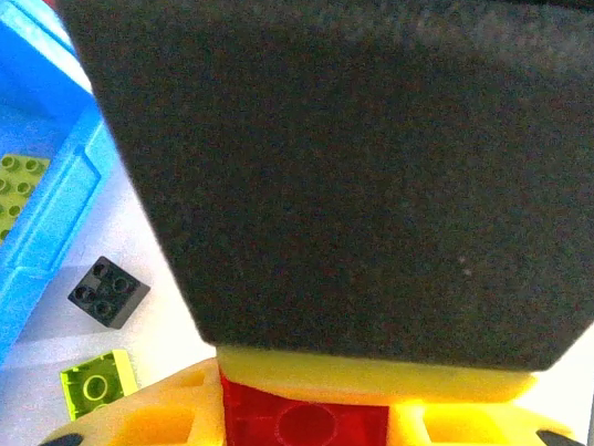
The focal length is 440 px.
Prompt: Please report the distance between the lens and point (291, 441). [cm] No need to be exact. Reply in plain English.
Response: The range from the camera to point (291, 441) is 7 centimetres.

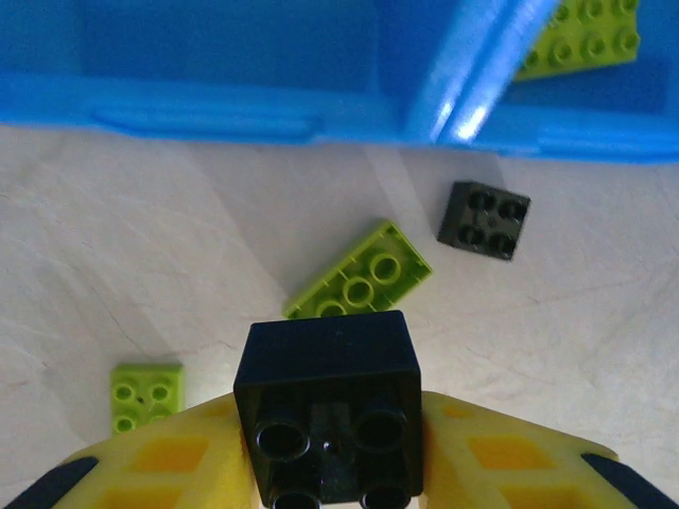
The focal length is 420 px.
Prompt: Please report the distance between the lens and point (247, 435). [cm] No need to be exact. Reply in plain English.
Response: The range from the camera to point (247, 435) is 7 centimetres.

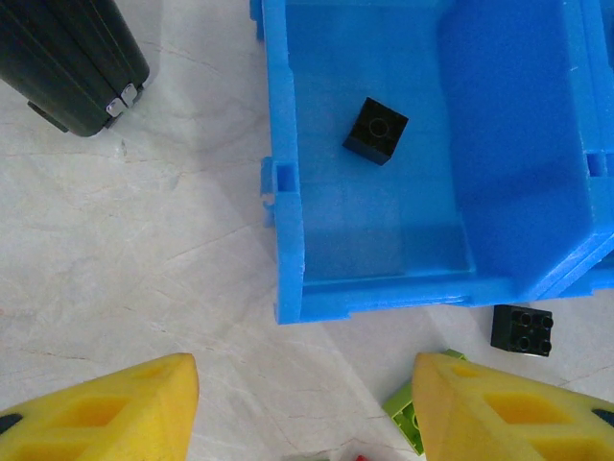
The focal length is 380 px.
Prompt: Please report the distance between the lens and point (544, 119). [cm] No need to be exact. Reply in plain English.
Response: The range from the camera to point (544, 119) is 19 centimetres.

